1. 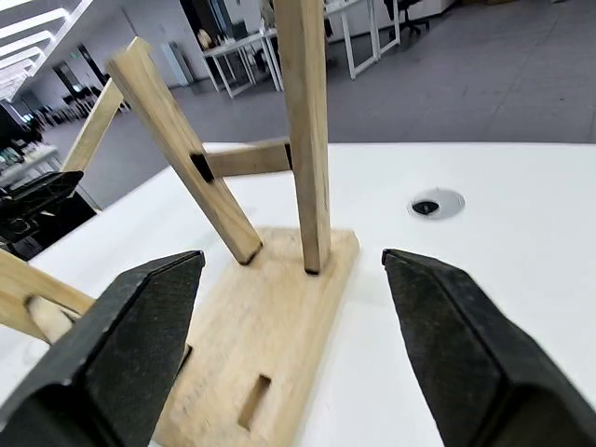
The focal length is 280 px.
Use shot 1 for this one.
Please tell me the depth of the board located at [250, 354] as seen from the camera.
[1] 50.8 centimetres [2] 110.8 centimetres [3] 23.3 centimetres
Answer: [3] 23.3 centimetres
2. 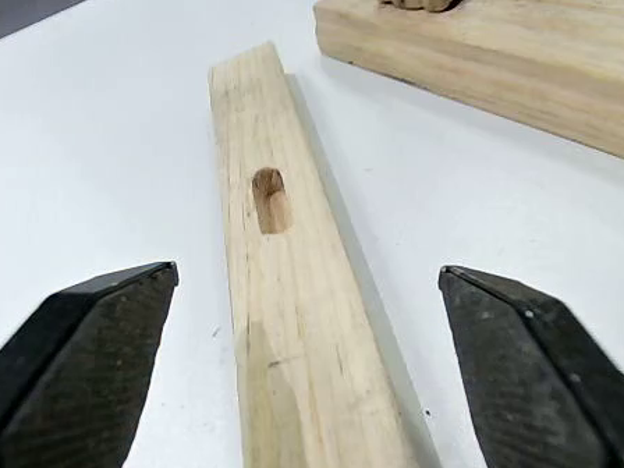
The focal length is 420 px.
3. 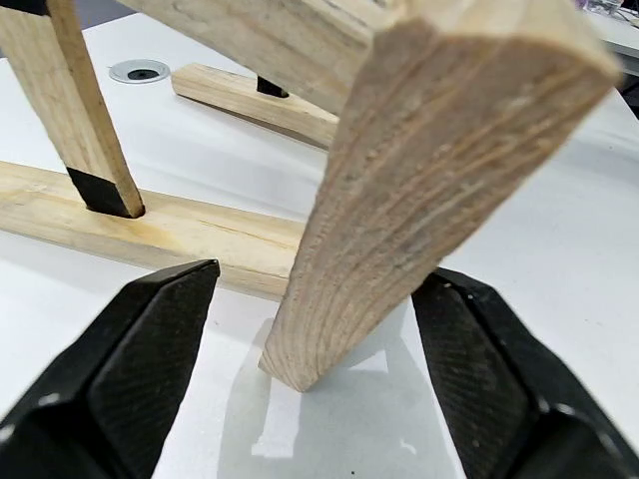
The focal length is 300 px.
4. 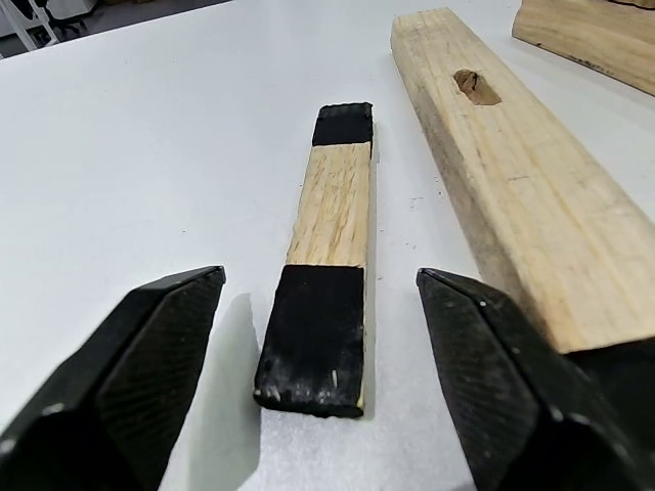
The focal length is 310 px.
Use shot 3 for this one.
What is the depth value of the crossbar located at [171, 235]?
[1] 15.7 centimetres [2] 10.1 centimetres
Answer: [1] 15.7 centimetres
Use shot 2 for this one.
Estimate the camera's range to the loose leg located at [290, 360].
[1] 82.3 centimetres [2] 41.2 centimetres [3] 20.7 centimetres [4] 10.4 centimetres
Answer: [4] 10.4 centimetres
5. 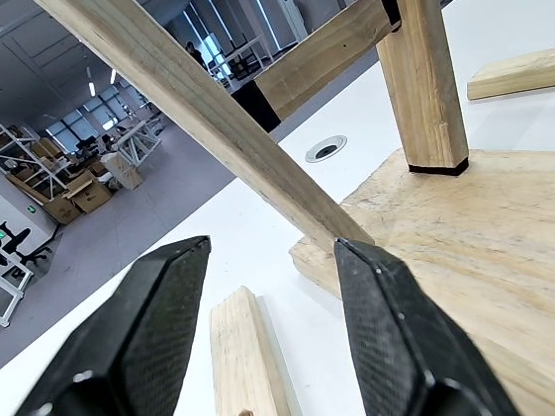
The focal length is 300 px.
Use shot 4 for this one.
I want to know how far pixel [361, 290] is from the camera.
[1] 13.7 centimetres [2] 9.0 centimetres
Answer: [2] 9.0 centimetres
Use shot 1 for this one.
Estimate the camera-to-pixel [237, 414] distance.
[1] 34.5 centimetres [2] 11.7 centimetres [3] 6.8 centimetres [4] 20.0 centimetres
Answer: [4] 20.0 centimetres
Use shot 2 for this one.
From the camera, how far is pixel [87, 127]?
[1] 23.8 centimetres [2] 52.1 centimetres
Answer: [1] 23.8 centimetres
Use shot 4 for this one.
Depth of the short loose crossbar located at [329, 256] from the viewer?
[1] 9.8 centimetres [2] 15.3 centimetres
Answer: [1] 9.8 centimetres
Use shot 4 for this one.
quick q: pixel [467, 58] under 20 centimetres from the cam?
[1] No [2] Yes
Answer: [2] Yes
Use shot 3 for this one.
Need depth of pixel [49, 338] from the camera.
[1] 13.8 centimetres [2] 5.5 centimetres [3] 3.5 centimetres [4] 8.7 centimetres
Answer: [1] 13.8 centimetres
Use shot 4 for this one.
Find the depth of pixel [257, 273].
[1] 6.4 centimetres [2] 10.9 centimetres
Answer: [2] 10.9 centimetres
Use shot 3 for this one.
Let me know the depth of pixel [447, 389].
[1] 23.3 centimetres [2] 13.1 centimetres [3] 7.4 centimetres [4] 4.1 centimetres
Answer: [3] 7.4 centimetres
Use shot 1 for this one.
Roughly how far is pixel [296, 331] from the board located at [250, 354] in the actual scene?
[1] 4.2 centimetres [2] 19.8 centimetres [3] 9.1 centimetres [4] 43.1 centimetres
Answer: [1] 4.2 centimetres
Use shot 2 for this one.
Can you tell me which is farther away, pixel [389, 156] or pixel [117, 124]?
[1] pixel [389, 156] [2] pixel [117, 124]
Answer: [2] pixel [117, 124]
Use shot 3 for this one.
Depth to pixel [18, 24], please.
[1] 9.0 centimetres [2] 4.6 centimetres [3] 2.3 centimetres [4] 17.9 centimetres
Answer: [1] 9.0 centimetres
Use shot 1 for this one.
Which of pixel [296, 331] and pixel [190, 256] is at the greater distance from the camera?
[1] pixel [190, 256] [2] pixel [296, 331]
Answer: [2] pixel [296, 331]
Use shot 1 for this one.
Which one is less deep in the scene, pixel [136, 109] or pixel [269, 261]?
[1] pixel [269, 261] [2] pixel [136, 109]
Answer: [2] pixel [136, 109]
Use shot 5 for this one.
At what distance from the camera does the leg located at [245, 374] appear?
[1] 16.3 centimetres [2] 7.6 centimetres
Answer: [1] 16.3 centimetres
